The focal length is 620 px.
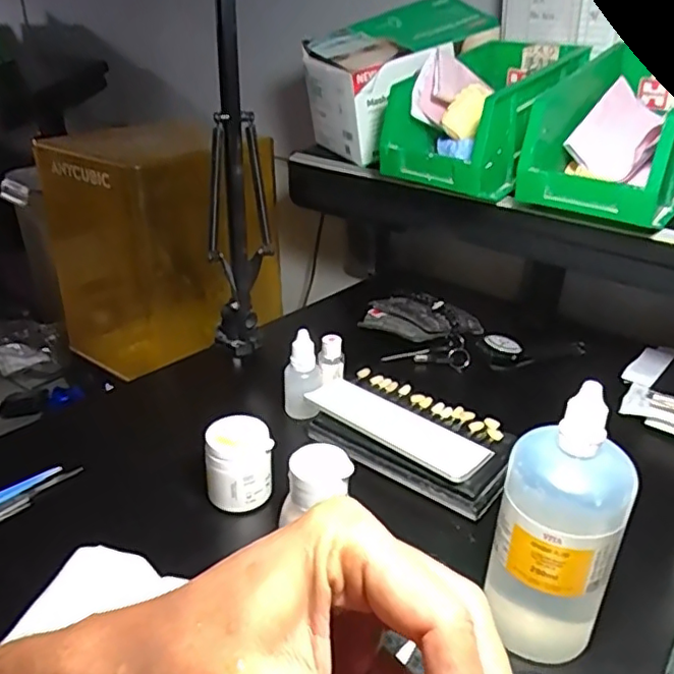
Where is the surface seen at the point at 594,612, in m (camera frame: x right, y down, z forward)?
(0.138, 0.148, 0.332)

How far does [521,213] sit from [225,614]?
1.330 ft

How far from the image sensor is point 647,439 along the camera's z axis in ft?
1.722

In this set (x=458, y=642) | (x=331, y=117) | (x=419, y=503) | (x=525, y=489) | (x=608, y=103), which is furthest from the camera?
(x=331, y=117)

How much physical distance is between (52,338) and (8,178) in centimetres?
24.6

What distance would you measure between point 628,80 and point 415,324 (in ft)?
0.899

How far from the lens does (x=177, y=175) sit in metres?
0.664

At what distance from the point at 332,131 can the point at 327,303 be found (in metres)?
0.224

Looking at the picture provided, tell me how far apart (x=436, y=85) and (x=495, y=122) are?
2.93 inches

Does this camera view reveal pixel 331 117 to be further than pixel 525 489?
Yes

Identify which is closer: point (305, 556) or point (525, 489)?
point (305, 556)

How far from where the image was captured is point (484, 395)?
0.607 meters

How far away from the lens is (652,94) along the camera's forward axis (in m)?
0.510

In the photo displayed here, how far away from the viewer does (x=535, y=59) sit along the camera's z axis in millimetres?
546

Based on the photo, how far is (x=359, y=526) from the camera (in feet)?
0.632

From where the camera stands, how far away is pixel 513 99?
0.468m

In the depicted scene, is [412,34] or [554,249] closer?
[554,249]

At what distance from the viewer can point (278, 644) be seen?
173 mm

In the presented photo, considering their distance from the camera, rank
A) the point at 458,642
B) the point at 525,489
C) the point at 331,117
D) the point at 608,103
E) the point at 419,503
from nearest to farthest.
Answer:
the point at 458,642
the point at 525,489
the point at 419,503
the point at 608,103
the point at 331,117

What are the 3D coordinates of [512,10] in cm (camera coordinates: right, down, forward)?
(15.7, -29.2, 55.3)

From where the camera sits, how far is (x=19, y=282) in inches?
43.63

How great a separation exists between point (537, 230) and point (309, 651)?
41.7 cm

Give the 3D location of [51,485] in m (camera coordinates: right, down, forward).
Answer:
(-0.209, 0.108, 0.452)
